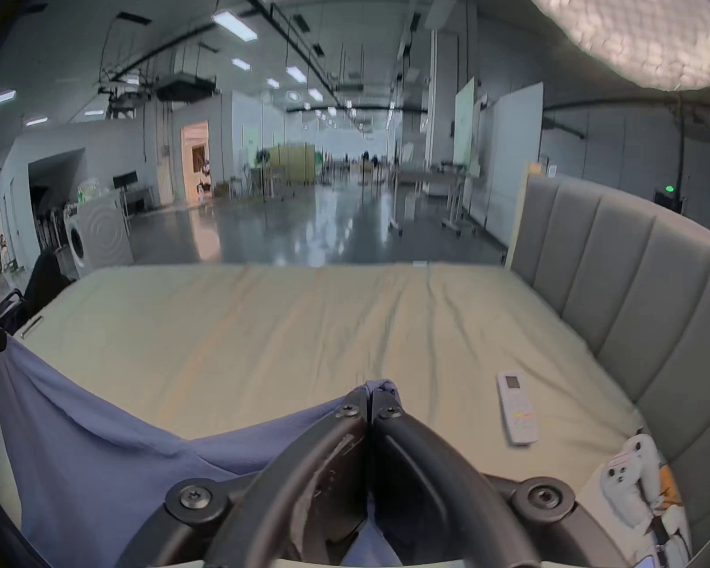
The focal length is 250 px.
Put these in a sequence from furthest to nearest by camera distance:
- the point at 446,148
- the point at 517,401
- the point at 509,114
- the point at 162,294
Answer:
the point at 446,148
the point at 509,114
the point at 162,294
the point at 517,401

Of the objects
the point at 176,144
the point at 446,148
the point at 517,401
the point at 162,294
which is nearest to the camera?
the point at 517,401

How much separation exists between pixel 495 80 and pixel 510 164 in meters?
5.09

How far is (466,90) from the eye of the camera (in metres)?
2.74

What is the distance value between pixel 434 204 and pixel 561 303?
4576 millimetres

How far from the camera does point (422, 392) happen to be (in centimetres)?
37.5

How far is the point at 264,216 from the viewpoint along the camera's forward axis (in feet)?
12.54

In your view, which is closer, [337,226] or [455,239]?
[455,239]

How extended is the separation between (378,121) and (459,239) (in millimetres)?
4909

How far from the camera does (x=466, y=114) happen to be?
292.2 cm

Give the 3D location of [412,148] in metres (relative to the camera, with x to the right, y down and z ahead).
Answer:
(1.459, -3.581, 5.906)

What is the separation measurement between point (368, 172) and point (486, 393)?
21.337 feet

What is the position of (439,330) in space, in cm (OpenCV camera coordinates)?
(18.1, 10.0, 51.3)

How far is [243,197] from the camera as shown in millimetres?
5597

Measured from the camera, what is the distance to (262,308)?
23.52 inches

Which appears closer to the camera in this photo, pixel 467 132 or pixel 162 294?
pixel 162 294

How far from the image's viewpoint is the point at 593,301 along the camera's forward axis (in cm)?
39.2

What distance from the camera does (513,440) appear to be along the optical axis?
0.27 meters

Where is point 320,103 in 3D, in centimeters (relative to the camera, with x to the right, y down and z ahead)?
(-105.1, -502.2, 582.6)

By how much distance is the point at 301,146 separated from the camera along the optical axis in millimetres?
5885

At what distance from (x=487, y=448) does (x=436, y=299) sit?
1.340 feet

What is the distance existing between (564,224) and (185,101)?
8.40 meters

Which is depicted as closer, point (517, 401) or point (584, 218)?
point (517, 401)
